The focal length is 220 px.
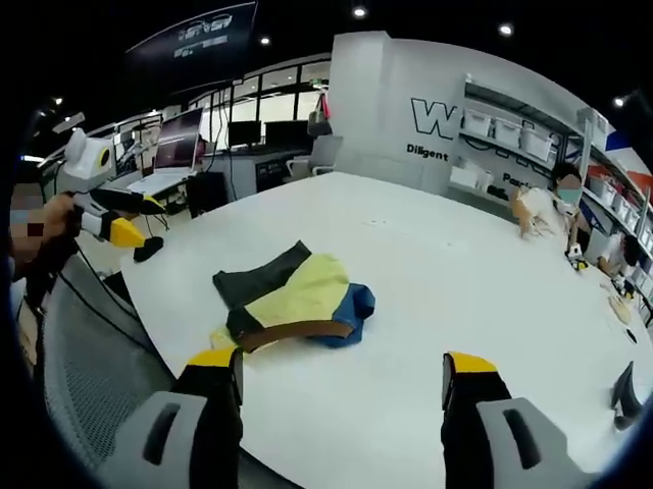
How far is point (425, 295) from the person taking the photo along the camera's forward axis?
361mm

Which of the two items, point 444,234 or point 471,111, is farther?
point 471,111

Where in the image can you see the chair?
(87, 377)

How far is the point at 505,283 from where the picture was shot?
40.4 centimetres

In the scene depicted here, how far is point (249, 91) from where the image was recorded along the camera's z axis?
3256 millimetres

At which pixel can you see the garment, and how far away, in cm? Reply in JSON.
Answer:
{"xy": [291, 302], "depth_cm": 24.5}

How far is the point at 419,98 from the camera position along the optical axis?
6.549 feet

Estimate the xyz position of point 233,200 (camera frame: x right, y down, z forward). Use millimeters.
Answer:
(-1276, -662, 2298)

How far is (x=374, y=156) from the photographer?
4.006 ft

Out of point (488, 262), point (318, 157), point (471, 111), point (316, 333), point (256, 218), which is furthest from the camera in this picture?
point (318, 157)

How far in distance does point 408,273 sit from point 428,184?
248.0 cm

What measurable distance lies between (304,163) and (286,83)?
2290 millimetres

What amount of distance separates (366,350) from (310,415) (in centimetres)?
11.3

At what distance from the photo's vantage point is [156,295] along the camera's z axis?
0.933ft

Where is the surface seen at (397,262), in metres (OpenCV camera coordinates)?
(0.123, 0.015, 0.445)

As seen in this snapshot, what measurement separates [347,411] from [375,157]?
51.37 inches

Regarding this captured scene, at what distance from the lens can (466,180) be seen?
1.747 m

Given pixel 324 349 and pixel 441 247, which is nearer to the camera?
pixel 324 349

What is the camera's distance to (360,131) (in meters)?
2.359
